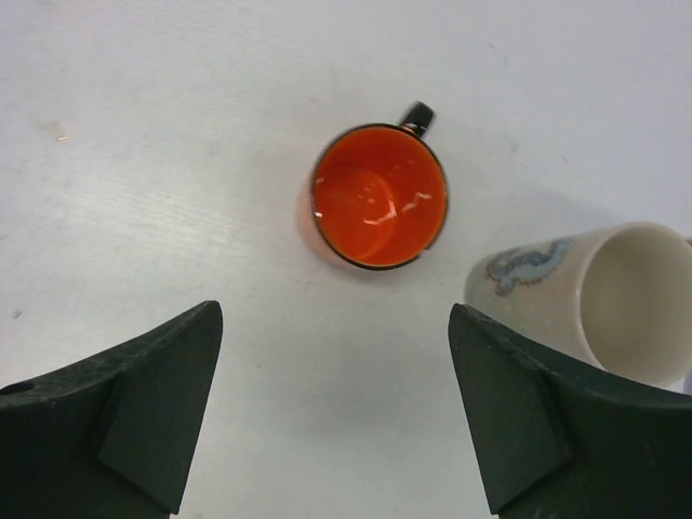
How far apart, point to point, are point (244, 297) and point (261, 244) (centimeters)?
4 cm
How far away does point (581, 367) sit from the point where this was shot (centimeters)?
9 cm
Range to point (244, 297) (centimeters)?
32 cm
